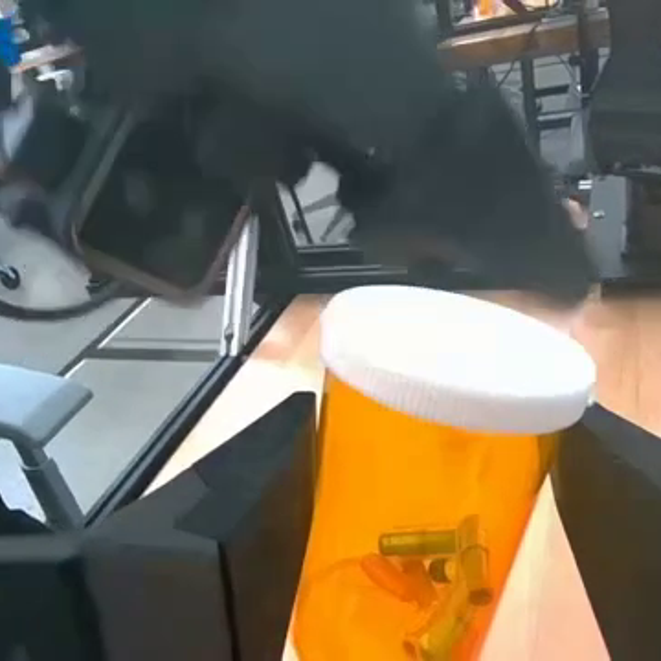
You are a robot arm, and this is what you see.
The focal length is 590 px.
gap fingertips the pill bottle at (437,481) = 23 millimeters
